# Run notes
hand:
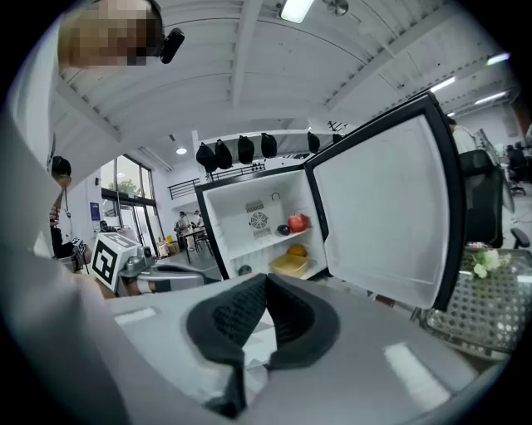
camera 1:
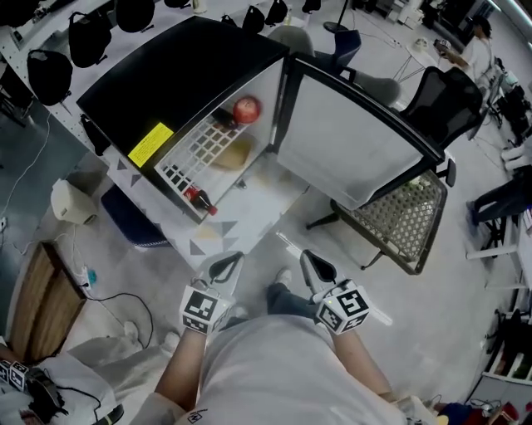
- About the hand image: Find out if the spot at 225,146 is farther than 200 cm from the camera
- Nope.
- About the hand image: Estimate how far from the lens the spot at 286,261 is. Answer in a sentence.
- By my estimate, the spot at 286,261 is 59.3 cm from the camera.
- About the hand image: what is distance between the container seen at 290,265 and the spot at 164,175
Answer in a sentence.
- The segment joining the container seen at 290,265 and the spot at 164,175 has a length of 738.3 cm.
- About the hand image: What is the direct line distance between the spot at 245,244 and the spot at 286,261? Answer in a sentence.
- The real-world distance between the spot at 245,244 and the spot at 286,261 is approximately 22.0 cm.
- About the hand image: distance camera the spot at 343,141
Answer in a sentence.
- The spot at 343,141 is at a depth of 27.8 cm.
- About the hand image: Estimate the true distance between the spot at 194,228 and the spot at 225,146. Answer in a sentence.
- Measured point to point, the spot at 194,228 and the spot at 225,146 are 464.3 cm apart.
